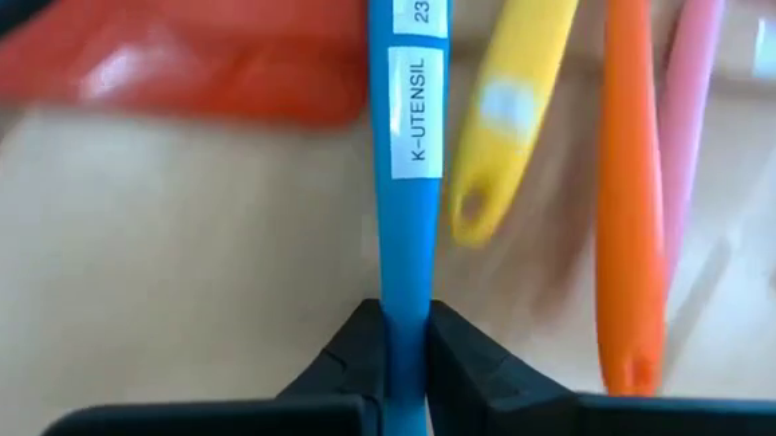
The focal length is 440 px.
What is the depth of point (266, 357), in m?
0.107
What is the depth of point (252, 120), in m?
0.098
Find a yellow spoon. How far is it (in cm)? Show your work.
Location: (515, 86)
Edge pixels: (471, 107), (539, 128)
Span in pixels = √((539 - 471)² + (128 - 107)²) = 71 px
Physical span ≈ 1.5 cm
Distance = focal length · physical span / span in pixels = 440 · 1.5 / 71 = 9.3 cm
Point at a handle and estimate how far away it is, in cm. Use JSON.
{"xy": [631, 263], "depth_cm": 9.3}
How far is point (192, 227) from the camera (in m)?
0.099
